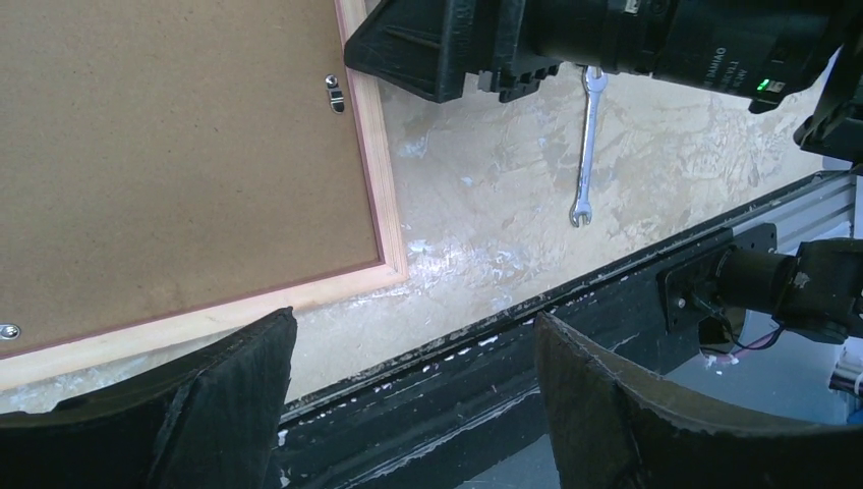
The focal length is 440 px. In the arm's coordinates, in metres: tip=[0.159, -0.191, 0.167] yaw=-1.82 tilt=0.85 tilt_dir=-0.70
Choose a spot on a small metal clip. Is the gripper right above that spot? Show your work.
Small metal clip: at (337, 97)
Where the gripper would land: (322, 265)
Error right in the picture ≈ 0.010 m
Error up in the picture ≈ 0.104 m
Picture right, in the arm's axes = (cos(yaw), sin(yaw)) = (cos(-1.82), sin(-1.82)) = (-0.247, -0.969)
Picture up, in the arm's axes = (-sin(yaw), cos(yaw)) = (0.969, -0.247)
Move = error right × picture right + error up × picture up = 0.010 × (-0.247, -0.969) + 0.104 × (0.969, -0.247) = (0.098, -0.035) m
New position = tip + move = (0.159, -0.191) + (0.098, -0.035) = (0.257, -0.226) m
Length of the move = √(0.098² + (-0.035)²) = 0.104 m
Lined up (within 0.02 m)? 0.104 ≥ 0.02, so no
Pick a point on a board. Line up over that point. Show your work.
Board: at (198, 214)
Where the gripper would land: (322, 265)
Error right in the picture ≈ -0.068 m
Error up in the picture ≈ 0.032 m
Picture right, in the arm's axes = (cos(yaw), sin(yaw)) = (cos(-1.82), sin(-1.82)) = (-0.247, -0.969)
Picture up, in the arm's axes = (-sin(yaw), cos(yaw)) = (0.969, -0.247)
Move = error right × picture right + error up × picture up = -0.068 × (-0.247, -0.969) + 0.032 × (0.969, -0.247) = (0.048, 0.058) m
New position = tip + move = (0.159, -0.191) + (0.048, 0.058) = (0.207, -0.133) m
Length of the move = √(0.048² + 0.058²) = 0.075 m
Lined up to begin with (within 0.02 m)? 0.075 ≥ 0.02, so no
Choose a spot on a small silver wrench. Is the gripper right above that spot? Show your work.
Small silver wrench: at (585, 211)
Where the gripper would land: (322, 265)
Error right in the picture ≈ 0.227 m
Error up in the picture ≈ 0.034 m
Picture right, in the arm's axes = (cos(yaw), sin(yaw)) = (cos(-1.82), sin(-1.82)) = (-0.247, -0.969)
Picture up, in the arm's axes = (-sin(yaw), cos(yaw)) = (0.969, -0.247)
Move = error right × picture right + error up × picture up = 0.227 × (-0.247, -0.969) + 0.034 × (0.969, -0.247) = (-0.023, -0.228) m
New position = tip + move = (0.159, -0.191) + (-0.023, -0.228) = (0.136, -0.419) m
Length of the move = √((-0.023)² + (-0.228)²) = 0.229 m
Lined up (within 0.02 m)? 0.229 ≥ 0.02, so no
